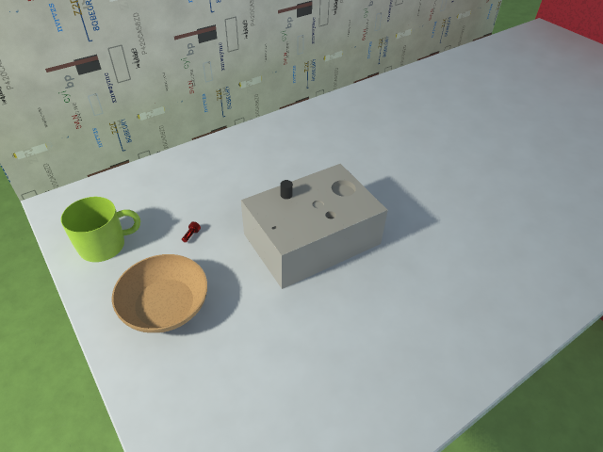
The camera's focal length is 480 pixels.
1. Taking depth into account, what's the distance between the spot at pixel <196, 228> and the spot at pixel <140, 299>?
15.1 centimeters
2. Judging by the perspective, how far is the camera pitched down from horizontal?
46 deg
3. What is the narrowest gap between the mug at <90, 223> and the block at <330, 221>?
16.1 centimeters
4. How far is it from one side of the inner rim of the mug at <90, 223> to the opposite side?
7.6 centimeters
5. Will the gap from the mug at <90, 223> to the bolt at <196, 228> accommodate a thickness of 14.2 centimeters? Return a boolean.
False
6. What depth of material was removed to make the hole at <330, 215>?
1.3 centimeters
